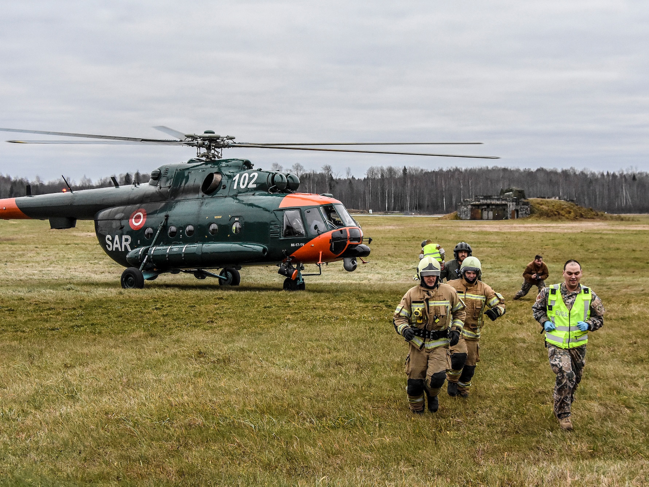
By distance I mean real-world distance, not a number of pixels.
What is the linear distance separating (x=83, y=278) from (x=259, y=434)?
2043cm

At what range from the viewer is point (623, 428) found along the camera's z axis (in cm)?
738

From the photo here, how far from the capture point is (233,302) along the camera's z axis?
57.7 ft

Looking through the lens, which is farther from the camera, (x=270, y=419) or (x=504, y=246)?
(x=504, y=246)

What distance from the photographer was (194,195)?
69.5 feet

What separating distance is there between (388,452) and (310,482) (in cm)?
111

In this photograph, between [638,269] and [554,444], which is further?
[638,269]

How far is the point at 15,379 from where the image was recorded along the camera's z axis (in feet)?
31.1

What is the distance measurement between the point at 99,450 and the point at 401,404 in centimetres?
369

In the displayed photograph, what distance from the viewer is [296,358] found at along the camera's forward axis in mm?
10635

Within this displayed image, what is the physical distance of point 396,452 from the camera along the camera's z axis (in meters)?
6.64

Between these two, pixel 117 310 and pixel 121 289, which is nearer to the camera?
pixel 117 310

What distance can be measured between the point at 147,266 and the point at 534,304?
52.9 ft

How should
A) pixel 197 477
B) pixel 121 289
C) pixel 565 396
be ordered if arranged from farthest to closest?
1. pixel 121 289
2. pixel 565 396
3. pixel 197 477

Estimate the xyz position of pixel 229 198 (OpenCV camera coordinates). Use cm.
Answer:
(-307, -144, 2056)

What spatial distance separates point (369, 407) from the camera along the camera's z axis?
812 centimetres

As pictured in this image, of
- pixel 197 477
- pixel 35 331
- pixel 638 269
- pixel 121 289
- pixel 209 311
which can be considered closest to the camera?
pixel 197 477

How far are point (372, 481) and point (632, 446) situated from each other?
10.2ft

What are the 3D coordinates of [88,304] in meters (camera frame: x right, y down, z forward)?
(-6.37, 1.65, 17.19)

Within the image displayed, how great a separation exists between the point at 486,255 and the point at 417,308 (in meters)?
28.2

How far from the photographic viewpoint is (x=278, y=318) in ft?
49.0

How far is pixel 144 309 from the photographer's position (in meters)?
16.5

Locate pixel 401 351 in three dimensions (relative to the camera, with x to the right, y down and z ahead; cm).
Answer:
(135, 189, 1108)
